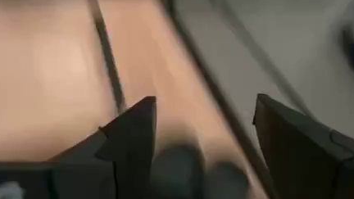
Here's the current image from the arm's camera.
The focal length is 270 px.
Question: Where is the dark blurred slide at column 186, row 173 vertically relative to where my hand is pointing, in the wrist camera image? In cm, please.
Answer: 24 down

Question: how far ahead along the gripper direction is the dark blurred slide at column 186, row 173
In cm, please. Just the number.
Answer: 21

